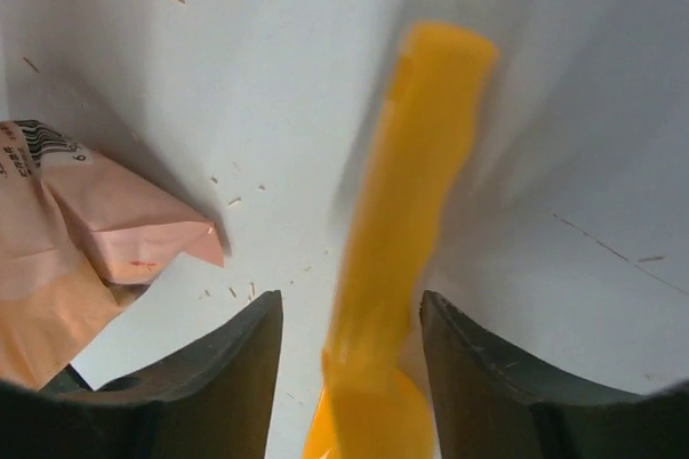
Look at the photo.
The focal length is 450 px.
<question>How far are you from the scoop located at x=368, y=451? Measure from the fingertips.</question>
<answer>around 0.065 meters</answer>
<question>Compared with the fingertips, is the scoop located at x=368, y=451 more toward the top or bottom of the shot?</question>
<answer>bottom</answer>
